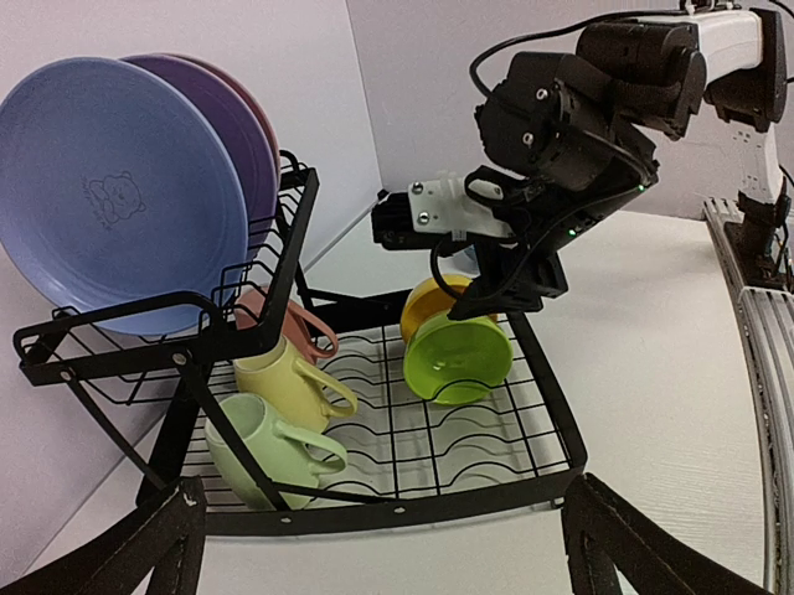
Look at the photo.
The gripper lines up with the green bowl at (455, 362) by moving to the right.
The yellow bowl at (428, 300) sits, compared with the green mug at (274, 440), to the right in the photo.
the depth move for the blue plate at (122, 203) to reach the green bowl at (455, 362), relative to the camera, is farther
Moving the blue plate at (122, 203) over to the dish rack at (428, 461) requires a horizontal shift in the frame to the right.
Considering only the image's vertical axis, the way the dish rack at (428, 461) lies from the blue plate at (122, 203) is down.
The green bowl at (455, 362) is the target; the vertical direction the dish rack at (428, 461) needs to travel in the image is up.
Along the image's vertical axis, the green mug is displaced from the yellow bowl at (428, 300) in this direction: down.
